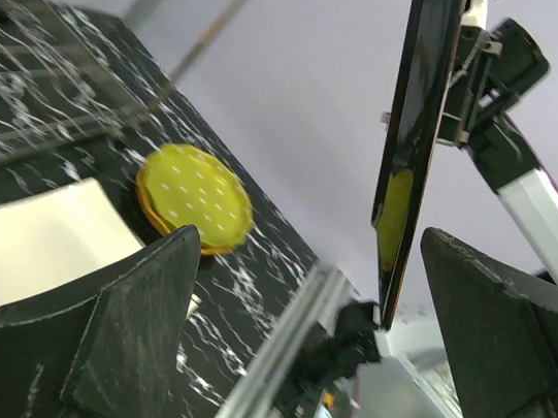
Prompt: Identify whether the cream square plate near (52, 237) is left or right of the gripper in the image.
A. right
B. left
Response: B.

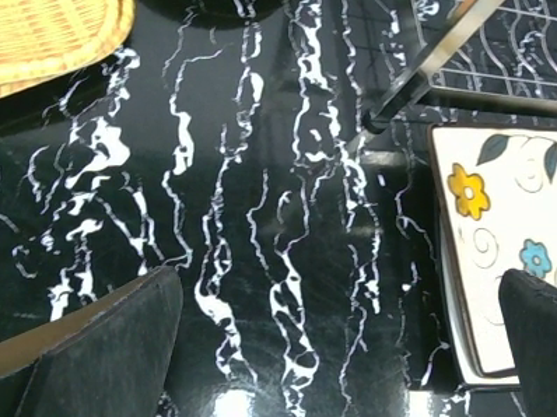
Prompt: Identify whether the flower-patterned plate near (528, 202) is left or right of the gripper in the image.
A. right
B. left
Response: A.

